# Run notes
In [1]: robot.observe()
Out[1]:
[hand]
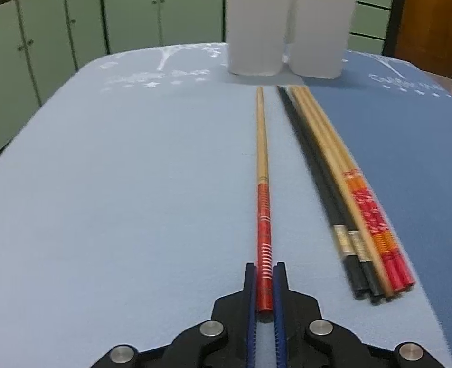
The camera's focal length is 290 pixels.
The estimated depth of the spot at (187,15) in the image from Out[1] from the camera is 177.7 centimetres.
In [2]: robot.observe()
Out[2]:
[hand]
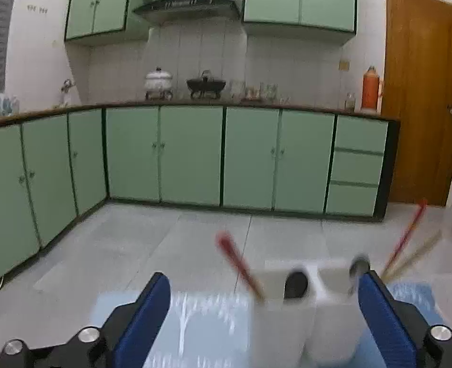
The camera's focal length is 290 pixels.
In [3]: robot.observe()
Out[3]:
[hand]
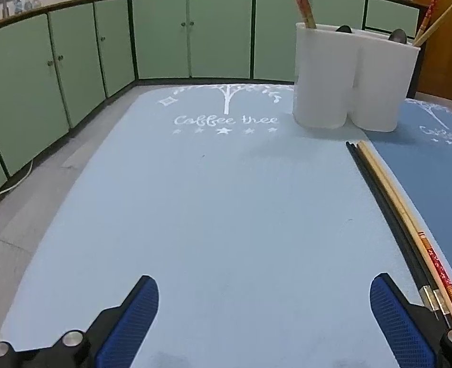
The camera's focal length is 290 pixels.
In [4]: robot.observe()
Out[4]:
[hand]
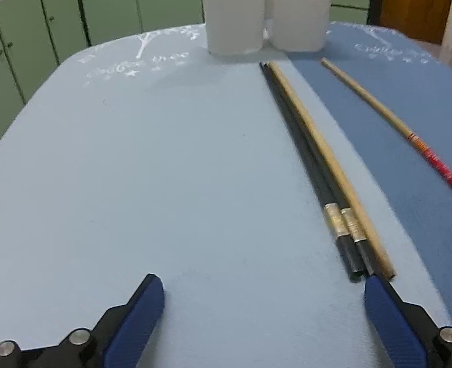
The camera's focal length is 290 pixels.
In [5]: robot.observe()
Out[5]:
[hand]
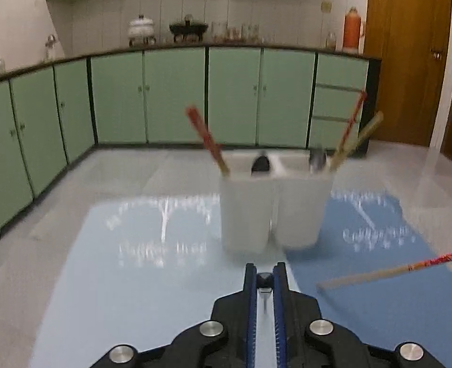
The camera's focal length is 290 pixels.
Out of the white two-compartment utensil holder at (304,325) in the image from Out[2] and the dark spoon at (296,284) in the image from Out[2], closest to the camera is the white two-compartment utensil holder.
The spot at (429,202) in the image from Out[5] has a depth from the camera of 148.5 centimetres.
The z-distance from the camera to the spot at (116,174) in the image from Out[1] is 19.5 centimetres.
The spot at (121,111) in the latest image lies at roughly 209.4 centimetres from the camera.
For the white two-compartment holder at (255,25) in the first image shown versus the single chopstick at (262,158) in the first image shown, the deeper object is the white two-compartment holder.
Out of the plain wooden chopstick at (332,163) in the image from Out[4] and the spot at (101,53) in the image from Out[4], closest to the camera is the plain wooden chopstick at (332,163) in the image from Out[4].
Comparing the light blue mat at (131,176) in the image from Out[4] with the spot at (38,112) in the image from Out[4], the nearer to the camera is the light blue mat at (131,176) in the image from Out[4].
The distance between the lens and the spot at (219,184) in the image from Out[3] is 25.8 centimetres.
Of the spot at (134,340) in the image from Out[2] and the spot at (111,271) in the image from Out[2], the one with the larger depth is the spot at (111,271) in the image from Out[2].
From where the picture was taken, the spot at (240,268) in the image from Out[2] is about 24.0 centimetres away.
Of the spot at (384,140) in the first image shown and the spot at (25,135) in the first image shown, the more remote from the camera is the spot at (25,135) in the first image shown.
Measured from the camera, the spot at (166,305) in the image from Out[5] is 31.8 centimetres away.
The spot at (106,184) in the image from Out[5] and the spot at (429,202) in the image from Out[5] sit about 201.3 centimetres from each other.
